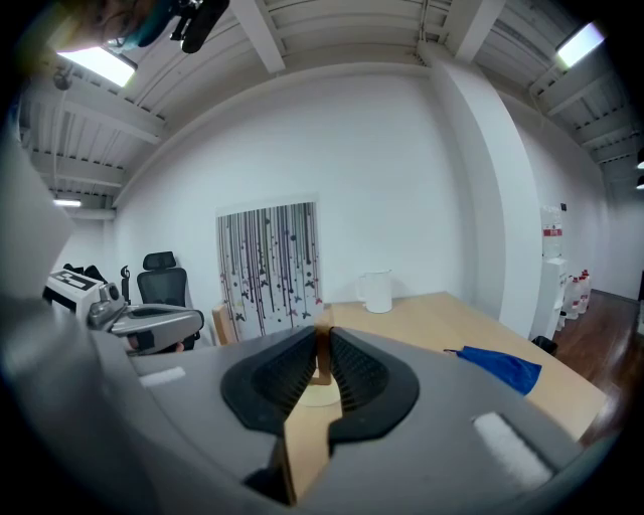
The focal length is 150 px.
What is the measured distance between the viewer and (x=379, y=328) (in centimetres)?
60.7

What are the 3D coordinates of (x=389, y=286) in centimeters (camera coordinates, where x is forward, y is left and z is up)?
(76.8, -35.5, -17.3)

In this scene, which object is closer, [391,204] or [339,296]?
[391,204]

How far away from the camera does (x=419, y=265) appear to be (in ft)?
2.89

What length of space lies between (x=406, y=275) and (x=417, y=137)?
0.96 metres

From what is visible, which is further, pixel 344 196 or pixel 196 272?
pixel 196 272

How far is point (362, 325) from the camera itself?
65.6cm

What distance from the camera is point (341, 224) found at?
3.098 feet

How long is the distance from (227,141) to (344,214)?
1226mm

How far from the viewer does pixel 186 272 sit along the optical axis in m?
1.19

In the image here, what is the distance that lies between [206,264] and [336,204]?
1194 mm

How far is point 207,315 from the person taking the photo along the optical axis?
1.19 metres

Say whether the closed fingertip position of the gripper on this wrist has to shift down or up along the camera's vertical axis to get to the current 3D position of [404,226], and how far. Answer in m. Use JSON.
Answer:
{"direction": "up", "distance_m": 0.223}

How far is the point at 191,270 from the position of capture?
46.32 inches

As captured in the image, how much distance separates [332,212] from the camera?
94.7cm

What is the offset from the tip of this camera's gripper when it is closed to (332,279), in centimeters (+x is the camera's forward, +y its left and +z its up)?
(87.7, -6.5, -11.2)

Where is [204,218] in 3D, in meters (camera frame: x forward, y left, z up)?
(1.105, 1.035, 0.307)

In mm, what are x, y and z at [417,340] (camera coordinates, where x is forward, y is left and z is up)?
(471, -349, -325)

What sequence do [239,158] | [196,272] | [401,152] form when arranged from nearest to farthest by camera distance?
1. [401,152]
2. [239,158]
3. [196,272]

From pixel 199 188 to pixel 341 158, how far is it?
4.156 feet

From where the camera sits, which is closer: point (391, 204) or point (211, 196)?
point (391, 204)

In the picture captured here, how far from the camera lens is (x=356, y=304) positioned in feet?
3.00

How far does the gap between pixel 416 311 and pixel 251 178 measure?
1.38m

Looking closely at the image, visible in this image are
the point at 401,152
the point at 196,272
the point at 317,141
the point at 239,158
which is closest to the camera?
the point at 401,152

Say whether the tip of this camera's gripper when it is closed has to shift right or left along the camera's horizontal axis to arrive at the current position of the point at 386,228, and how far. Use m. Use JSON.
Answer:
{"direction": "right", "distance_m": 0.400}

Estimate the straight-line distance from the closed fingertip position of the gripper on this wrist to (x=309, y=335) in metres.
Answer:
0.01

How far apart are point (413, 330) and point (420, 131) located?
1.25 meters
